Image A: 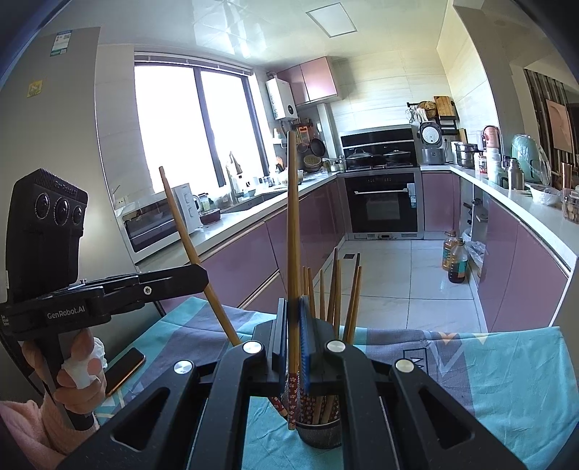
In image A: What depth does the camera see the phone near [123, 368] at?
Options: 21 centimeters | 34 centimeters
34 centimeters

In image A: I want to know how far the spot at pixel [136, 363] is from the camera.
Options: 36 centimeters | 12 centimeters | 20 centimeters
36 centimeters

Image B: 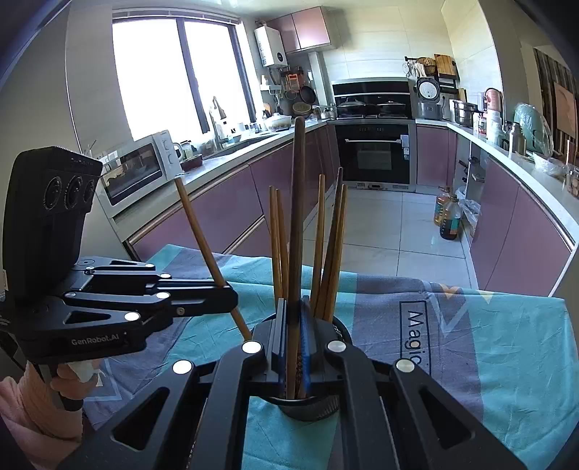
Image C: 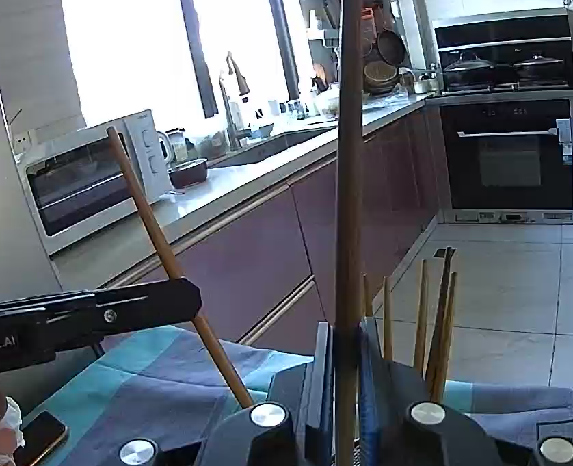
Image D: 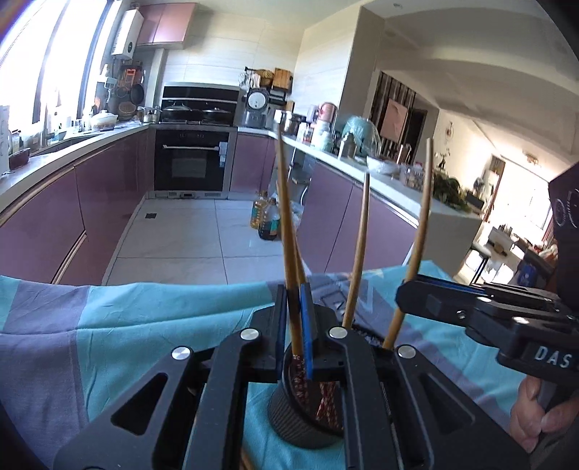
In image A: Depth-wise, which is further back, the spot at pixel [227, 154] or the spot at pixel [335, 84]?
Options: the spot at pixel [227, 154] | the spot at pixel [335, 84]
the spot at pixel [335, 84]

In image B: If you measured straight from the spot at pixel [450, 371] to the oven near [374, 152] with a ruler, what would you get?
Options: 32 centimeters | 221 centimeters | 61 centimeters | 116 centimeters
221 centimeters

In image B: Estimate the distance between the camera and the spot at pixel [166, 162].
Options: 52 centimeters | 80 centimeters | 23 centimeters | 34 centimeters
80 centimeters

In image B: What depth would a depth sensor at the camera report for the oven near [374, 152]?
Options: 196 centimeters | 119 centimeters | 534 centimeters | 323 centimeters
196 centimeters

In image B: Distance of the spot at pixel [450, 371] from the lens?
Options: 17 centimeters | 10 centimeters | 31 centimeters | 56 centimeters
17 centimeters

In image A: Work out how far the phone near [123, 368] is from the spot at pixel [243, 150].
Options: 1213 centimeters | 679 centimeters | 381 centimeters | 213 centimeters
213 centimeters

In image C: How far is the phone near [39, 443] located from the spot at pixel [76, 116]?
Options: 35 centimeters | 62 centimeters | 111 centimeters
111 centimeters

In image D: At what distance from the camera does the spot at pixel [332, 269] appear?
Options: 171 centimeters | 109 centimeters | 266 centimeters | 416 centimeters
109 centimeters

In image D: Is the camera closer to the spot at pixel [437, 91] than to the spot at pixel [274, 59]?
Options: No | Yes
No

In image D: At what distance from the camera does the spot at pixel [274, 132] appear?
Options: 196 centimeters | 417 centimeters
196 centimeters

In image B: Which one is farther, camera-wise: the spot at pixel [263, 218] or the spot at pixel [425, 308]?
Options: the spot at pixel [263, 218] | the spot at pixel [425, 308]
the spot at pixel [263, 218]

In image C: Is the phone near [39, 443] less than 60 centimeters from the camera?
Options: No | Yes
Yes

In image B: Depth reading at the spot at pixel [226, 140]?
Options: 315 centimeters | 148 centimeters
148 centimeters

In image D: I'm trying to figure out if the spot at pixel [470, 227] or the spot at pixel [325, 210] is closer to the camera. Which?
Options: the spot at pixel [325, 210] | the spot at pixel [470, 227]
the spot at pixel [470, 227]

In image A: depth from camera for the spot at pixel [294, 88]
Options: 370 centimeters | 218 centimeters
218 centimeters

